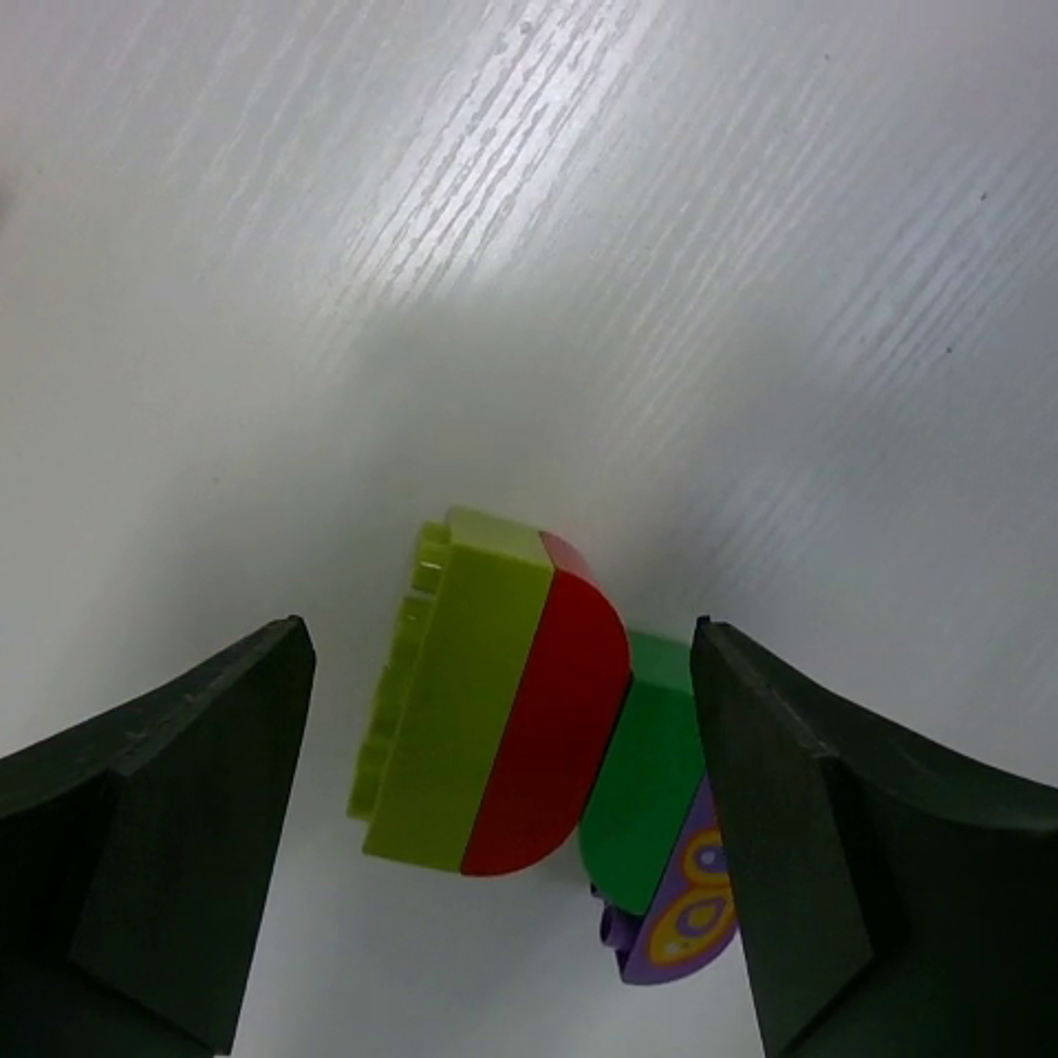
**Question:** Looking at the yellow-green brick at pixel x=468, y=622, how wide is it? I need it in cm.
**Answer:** 2.5

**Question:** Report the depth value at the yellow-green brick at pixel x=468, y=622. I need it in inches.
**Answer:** 6.0

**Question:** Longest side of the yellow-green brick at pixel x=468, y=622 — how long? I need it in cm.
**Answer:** 6.7

